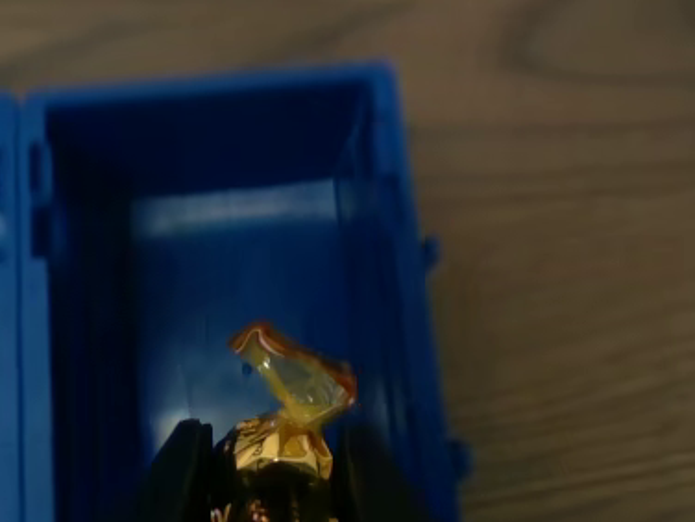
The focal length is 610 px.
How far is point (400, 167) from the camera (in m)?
0.155
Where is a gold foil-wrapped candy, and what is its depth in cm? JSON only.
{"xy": [272, 519], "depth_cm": 7.9}
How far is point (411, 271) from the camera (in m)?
0.150
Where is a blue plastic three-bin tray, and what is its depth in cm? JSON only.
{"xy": [145, 215], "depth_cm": 22.8}
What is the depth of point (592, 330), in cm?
23.6
